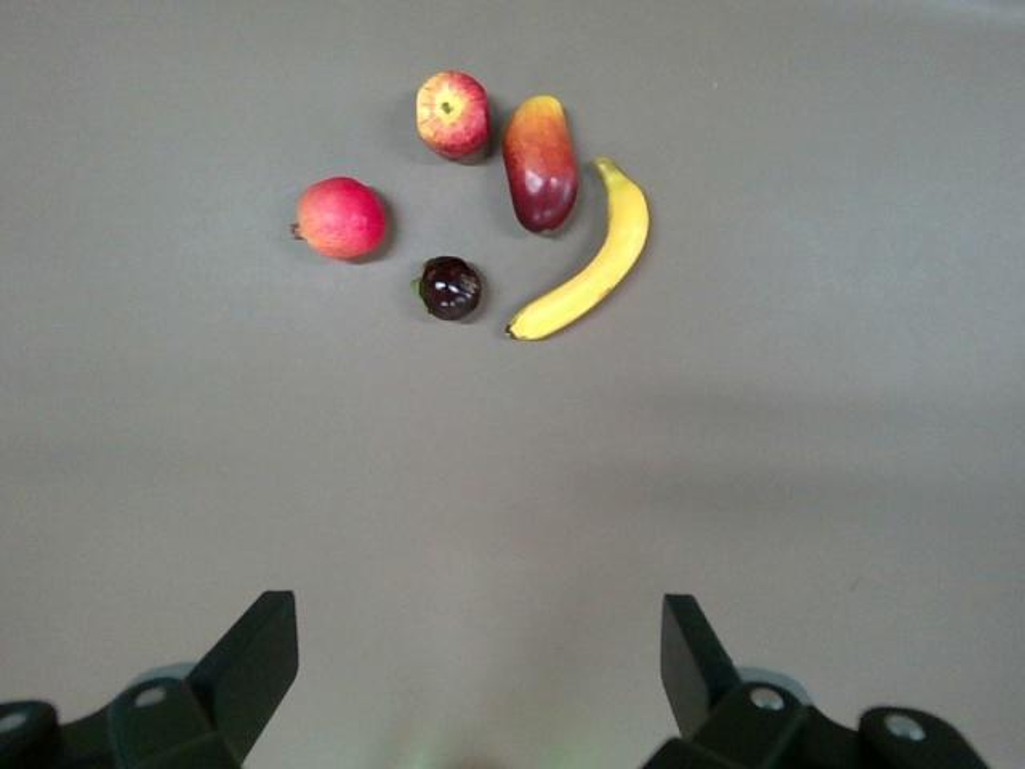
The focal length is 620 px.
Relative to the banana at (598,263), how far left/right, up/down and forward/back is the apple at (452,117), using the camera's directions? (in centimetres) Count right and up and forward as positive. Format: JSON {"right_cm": -13.3, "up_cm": 12.1, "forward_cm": -3.6}
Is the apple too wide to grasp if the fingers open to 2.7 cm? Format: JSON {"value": true}
